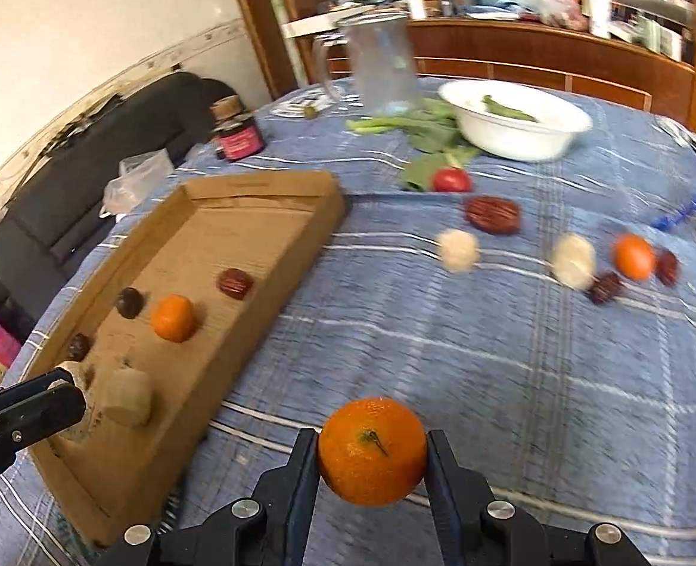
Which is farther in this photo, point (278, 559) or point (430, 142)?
point (430, 142)

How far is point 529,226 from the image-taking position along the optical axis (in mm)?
252

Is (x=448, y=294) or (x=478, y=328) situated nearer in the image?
(x=478, y=328)

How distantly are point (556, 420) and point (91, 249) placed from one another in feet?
4.026

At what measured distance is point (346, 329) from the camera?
0.728 ft

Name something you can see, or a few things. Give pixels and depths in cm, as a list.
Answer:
- tangerine [372, 449]: 9.4 cm

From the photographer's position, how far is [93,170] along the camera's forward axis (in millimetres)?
939

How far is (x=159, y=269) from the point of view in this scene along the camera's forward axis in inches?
12.94

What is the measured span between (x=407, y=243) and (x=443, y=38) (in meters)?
0.824

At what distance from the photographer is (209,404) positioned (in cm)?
19.3

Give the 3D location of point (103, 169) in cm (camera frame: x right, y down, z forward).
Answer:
(-78.8, -40.2, 96.2)

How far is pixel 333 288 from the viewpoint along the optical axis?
25.0 cm

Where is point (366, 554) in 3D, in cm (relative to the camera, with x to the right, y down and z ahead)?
(0.7, 12.0, 13.0)

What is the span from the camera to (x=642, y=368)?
0.156m

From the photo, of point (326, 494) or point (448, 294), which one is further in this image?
point (448, 294)

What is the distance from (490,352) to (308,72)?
135.0 cm

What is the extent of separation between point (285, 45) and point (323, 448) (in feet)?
5.393

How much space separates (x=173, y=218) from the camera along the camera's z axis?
0.370 meters
